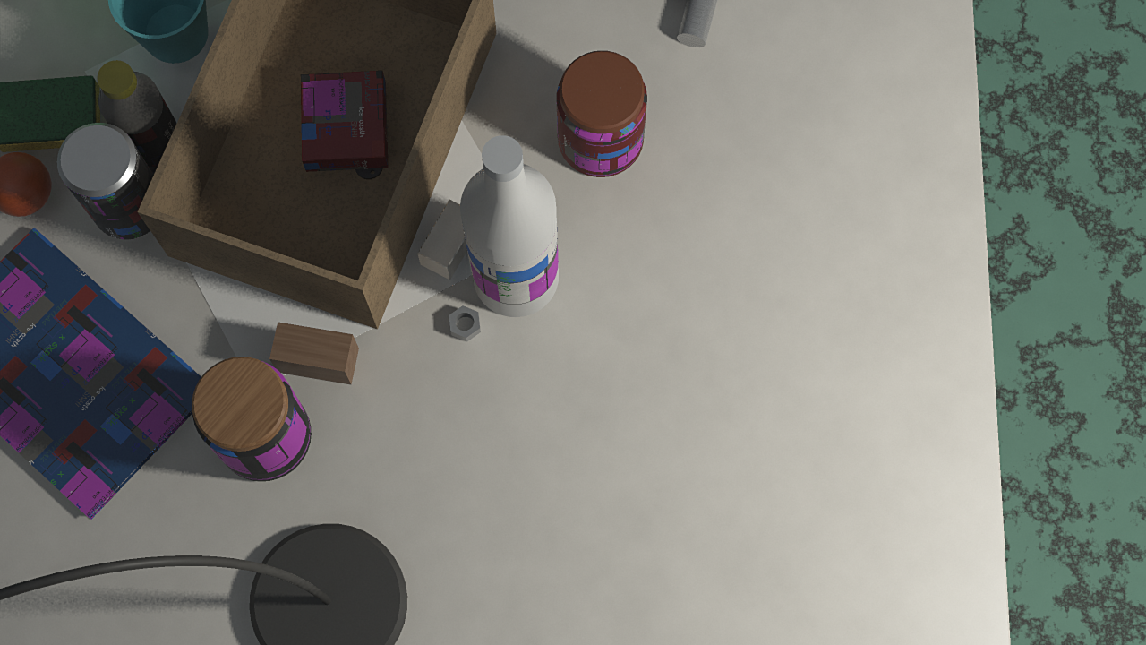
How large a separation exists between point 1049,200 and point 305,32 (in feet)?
4.042

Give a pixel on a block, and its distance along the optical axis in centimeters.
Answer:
(445, 243), 163.7 centimeters

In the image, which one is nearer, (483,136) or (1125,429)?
(483,136)

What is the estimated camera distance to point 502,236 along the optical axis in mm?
1462

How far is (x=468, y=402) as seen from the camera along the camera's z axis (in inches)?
64.40

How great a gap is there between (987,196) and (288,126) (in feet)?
3.923

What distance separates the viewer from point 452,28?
68.02 inches

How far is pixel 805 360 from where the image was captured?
1.645 m

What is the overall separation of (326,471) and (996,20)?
4.636 ft

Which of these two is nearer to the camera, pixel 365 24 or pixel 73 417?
pixel 73 417

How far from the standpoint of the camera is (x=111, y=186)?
1561mm

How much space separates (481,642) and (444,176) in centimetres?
41.7

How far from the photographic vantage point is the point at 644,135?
66.02 inches

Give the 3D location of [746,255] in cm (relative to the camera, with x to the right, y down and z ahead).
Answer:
(15.4, -5.9, 167.1)

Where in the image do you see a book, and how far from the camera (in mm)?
[81,377], 1634 mm

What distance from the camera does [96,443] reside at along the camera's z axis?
5.308 ft

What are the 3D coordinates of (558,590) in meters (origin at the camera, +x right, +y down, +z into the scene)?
(-0.012, 0.227, 1.591)

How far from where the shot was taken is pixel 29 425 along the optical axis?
1.622m

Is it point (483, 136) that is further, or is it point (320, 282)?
point (483, 136)
